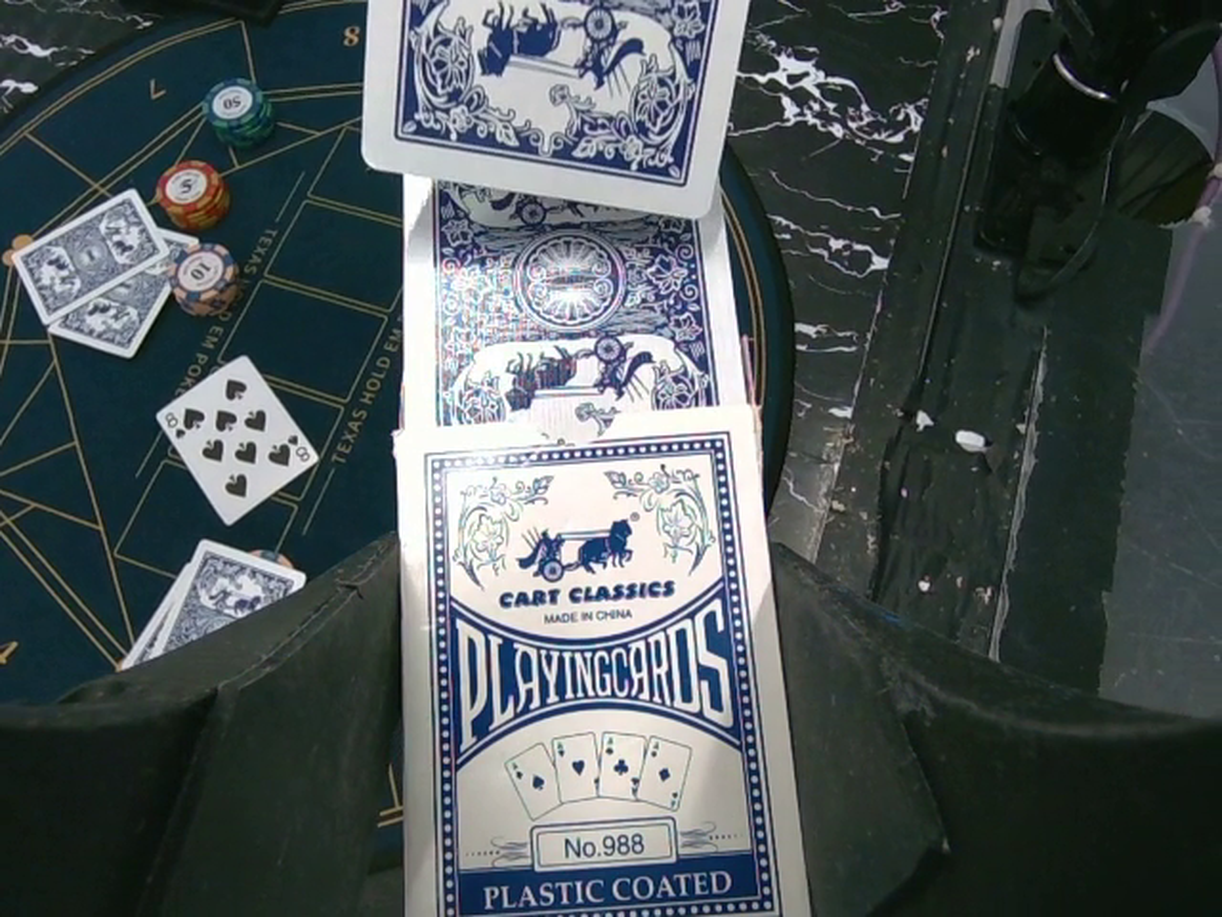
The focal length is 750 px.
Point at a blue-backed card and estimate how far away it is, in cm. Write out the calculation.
Pixel: (575, 100)
Endpoints: (366, 92), (728, 109)
Size in the image = sqrt((728 - 366)^2 + (109 - 92)^2) = 362 px
Actual size: about 6.4 cm
Distance = focal length * actual size / size in the image = 750 * 6.4 / 362 = 13.3 cm
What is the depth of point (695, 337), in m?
0.141
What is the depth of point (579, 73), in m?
0.130
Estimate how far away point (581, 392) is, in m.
0.138
